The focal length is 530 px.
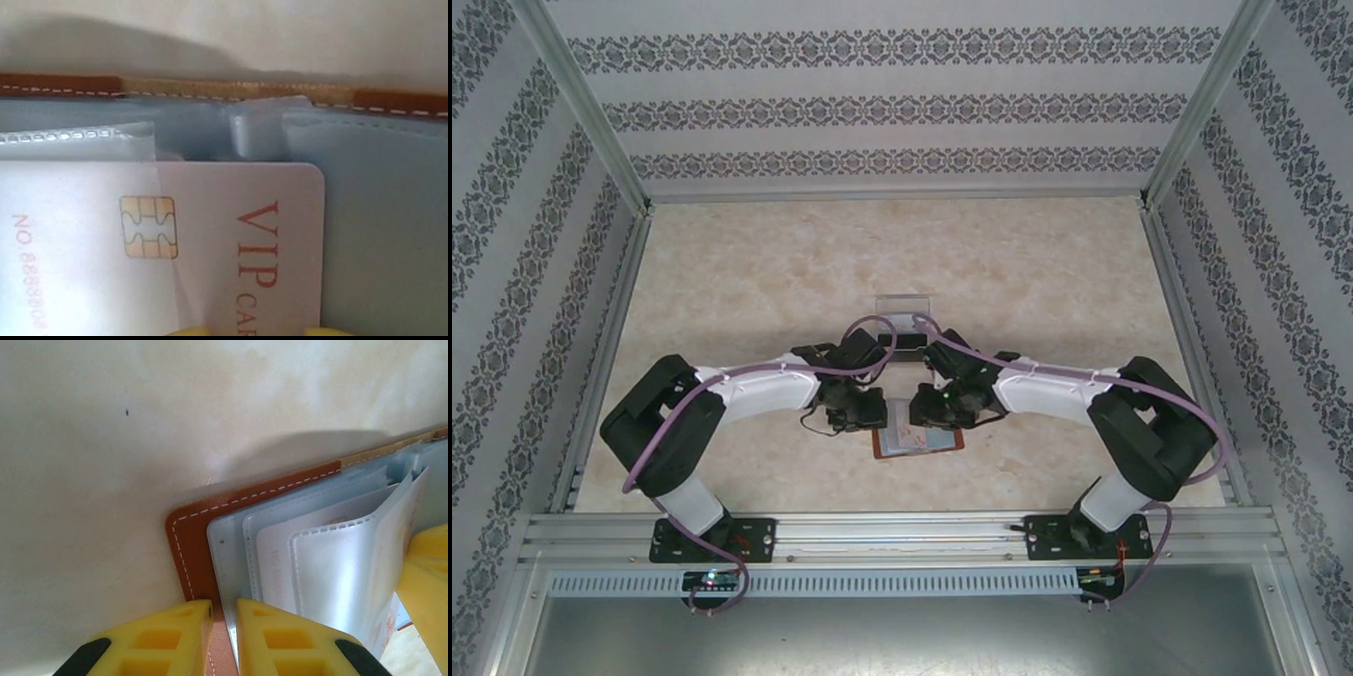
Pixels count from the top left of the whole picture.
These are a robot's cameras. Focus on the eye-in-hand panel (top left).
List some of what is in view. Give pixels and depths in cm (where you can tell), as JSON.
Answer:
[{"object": "pale credit card", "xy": [255, 228], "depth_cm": 8.4}, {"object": "clear sleeve", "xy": [39, 228]}]

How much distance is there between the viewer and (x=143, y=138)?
0.279 feet

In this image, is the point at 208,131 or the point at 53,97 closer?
the point at 208,131

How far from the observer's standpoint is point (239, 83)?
3.42 inches

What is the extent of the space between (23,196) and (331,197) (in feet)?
0.163

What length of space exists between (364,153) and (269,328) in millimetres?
35

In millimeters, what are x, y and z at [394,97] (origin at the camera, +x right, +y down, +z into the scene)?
(24, -10, 74)

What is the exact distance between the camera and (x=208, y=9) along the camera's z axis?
0.085m

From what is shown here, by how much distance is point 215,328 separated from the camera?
0.092 meters

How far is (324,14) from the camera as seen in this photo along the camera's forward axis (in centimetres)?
7.5

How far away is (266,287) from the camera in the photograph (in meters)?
0.088

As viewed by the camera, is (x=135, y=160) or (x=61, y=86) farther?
(x=61, y=86)

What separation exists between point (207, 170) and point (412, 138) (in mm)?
31

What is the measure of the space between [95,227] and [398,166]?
0.049 metres

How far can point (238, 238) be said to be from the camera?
85 millimetres

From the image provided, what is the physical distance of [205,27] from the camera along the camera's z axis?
0.086 meters

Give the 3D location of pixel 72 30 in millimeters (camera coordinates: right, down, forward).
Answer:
(-29, -26, 102)
